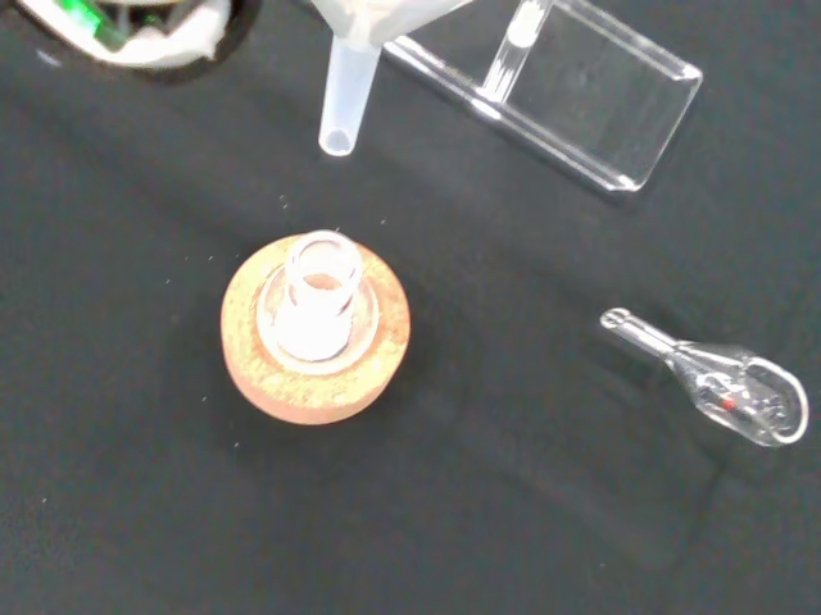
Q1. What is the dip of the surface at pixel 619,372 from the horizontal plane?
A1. 0 degrees.

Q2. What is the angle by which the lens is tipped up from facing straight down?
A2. 24 degrees.

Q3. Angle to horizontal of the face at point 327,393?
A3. 2 degrees.

